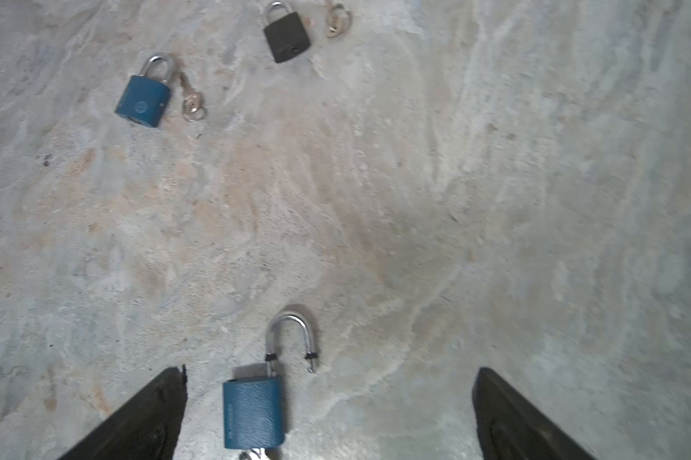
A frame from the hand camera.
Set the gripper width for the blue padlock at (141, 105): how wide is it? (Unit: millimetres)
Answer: Something like 36 millimetres.
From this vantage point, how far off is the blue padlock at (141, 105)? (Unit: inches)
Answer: I'd estimate 9.6 inches.
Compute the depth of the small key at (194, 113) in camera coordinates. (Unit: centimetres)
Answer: That's 25.0 centimetres.
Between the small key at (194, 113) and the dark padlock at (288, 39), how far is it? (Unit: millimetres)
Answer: I'd say 96 millimetres.
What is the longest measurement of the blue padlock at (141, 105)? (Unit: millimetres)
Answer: It comes to about 67 millimetres.
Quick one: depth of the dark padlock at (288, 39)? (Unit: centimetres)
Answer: The camera is 23.5 centimetres from the dark padlock at (288, 39).
